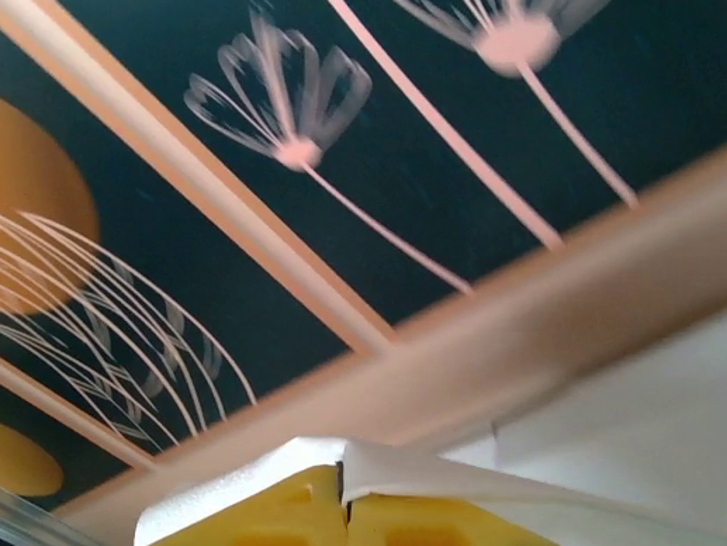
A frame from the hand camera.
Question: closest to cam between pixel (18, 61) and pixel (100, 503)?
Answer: Pixel (18, 61)

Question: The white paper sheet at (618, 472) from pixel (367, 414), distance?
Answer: ~10 inches

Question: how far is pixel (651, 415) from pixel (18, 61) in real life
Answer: ~18 inches

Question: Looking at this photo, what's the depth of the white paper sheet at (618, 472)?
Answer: ~13 inches

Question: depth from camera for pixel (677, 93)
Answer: ~13 inches

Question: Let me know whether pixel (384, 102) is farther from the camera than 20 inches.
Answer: No

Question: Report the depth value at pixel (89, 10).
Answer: ~13 inches

